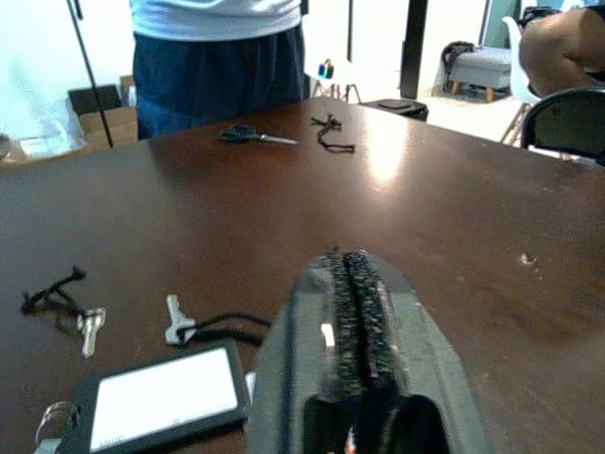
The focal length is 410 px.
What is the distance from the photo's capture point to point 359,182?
1.654 feet

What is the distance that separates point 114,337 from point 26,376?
5.4cm

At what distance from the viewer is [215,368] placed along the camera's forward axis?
260 millimetres

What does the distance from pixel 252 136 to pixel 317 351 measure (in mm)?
609

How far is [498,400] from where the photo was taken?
0.781 ft

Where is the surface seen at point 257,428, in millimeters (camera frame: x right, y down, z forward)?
(-7, 31, 64)

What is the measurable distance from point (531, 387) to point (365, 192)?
279 millimetres

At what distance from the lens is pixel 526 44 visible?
94.5 centimetres

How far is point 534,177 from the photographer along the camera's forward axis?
49.8 cm

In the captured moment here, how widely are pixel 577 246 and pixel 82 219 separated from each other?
1.632 feet

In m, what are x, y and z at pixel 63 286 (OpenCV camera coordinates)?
(-0.200, 0.050, 0.343)

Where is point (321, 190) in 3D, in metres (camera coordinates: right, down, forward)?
(0.022, -0.044, 0.488)

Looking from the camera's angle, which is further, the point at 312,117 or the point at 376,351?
the point at 312,117

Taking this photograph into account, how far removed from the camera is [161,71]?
700mm

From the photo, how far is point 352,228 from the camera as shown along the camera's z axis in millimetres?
411

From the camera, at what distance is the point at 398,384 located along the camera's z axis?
0.220 feet

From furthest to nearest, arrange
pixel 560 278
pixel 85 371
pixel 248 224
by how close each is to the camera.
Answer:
1. pixel 248 224
2. pixel 560 278
3. pixel 85 371

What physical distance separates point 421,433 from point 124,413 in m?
0.22

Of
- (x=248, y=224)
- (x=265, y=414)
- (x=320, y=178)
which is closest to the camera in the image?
(x=265, y=414)

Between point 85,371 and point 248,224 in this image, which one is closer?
point 85,371

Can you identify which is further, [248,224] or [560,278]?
[248,224]

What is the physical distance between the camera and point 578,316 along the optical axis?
0.29 meters

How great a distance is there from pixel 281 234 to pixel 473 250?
181mm
